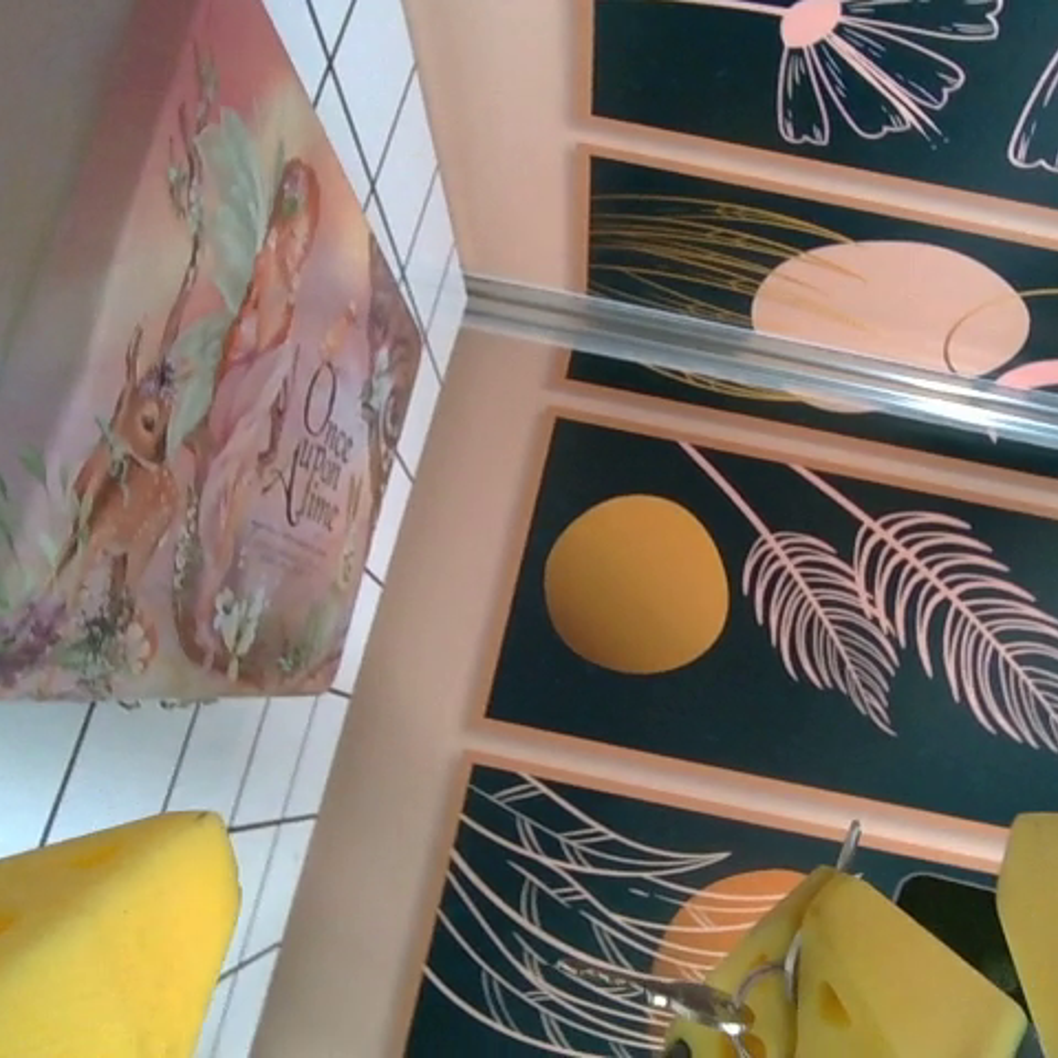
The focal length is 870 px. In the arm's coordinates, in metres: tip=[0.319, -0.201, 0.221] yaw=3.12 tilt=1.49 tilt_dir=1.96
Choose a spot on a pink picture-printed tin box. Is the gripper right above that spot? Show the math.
Pink picture-printed tin box: at (159, 538)
Where the gripper would land: left of the image
Error right in the image ≈ 0.004 m
Error up in the image ≈ -0.133 m
Image right, in the arm's axes = (cos(yaw), sin(yaw)) = (cos(3.12), sin(3.12)) = (-1.000, 0.022)
Image up, in the arm's axes = (-sin(yaw), cos(yaw)) = (-0.022, -1.000)
Move = error right × image right + error up × image up = 0.004 × (-1.000, 0.022) + (-0.133) × (-0.022, -1.000) = (-0.001, 0.133) m
Target = tip + move = (0.319, -0.201) + (-0.001, 0.133) = (0.318, -0.068) m
Length of the move = √((-0.001)² + 0.133²) = 0.133 m
Lined up (within 0.02 m)? 0.133 ≥ 0.02, so no
